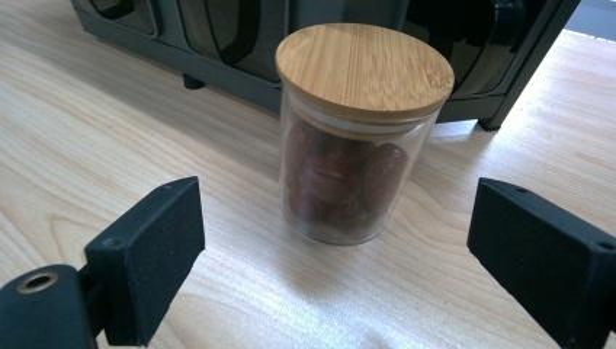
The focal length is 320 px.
**Question:** I'm about to grab the date jar. How wide is it? Reply in plain English.
**Answer:** That'd be about 0.052 m.

**Question:** What is the maximum extent of the date jar? Reply in plain English.
**Answer:** Maybe 0.092 m.

**Question:** i need the depth for the date jar
Reply in plain English.
**Answer:** Maybe 0.102 m.

